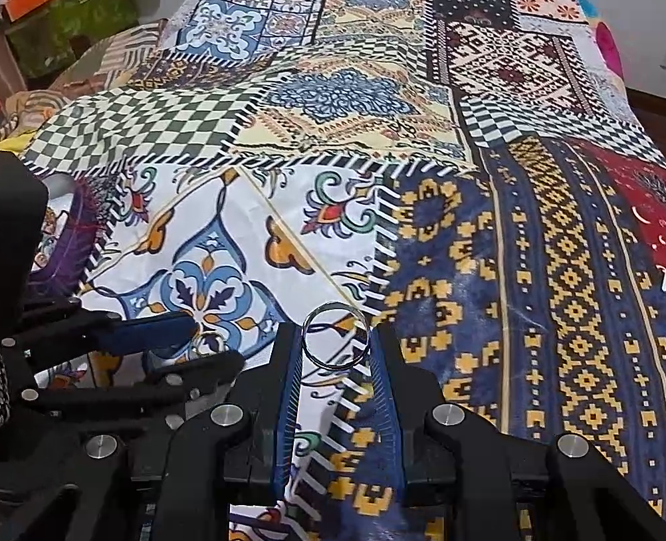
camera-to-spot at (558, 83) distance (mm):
437
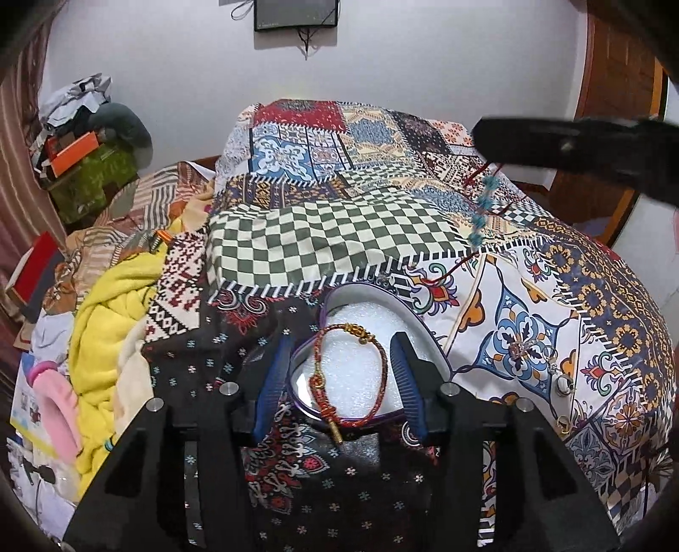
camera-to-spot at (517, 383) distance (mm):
165
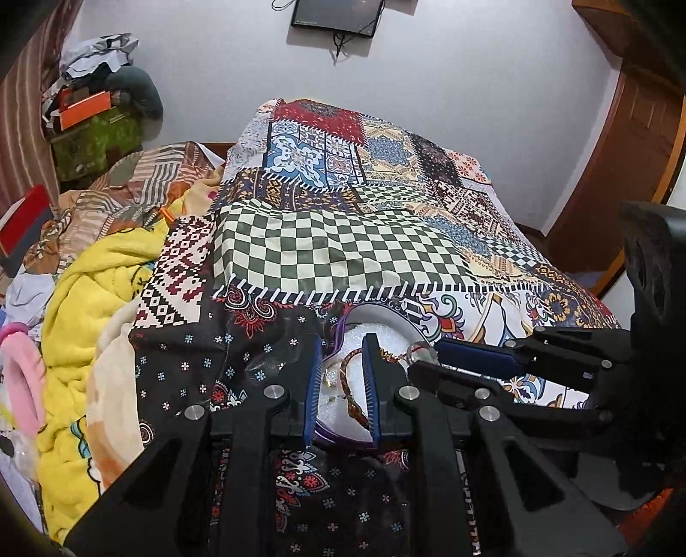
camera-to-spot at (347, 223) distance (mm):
281
